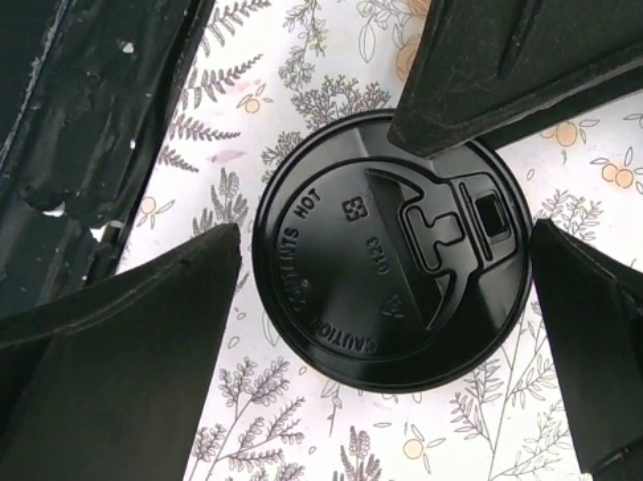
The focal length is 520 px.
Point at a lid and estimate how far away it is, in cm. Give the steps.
Location: (390, 253)
Edge pixels: (260, 208), (523, 304)
Span in pixels = √((523 − 260)² + (304 − 208)²) = 280 px
Real span ≈ 8.4 cm
Distance from the camera = focal length × real span / span in pixels = 520 × 8.4 / 280 = 15.6 cm
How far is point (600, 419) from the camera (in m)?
0.10
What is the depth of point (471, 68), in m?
0.13
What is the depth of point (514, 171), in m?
0.26
